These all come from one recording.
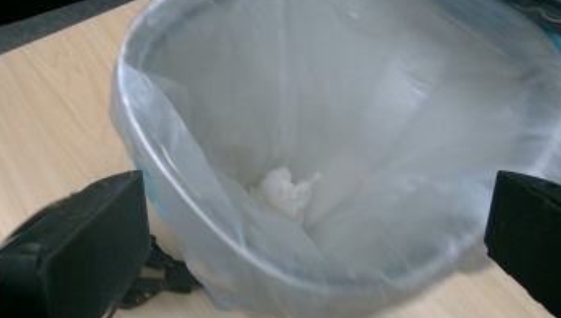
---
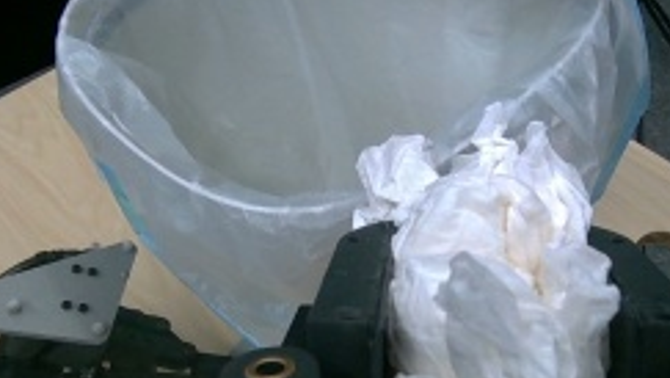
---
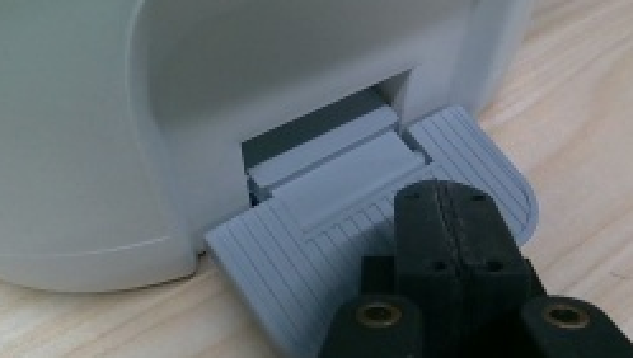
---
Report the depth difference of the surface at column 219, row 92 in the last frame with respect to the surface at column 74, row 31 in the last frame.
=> 20 mm
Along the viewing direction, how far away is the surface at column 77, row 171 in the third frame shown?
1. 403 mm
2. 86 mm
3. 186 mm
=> 2
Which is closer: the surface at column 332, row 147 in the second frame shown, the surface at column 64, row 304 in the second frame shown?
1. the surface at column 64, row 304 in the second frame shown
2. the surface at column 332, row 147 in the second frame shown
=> 1
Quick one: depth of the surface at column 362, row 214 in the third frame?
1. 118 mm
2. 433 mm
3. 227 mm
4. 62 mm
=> 1
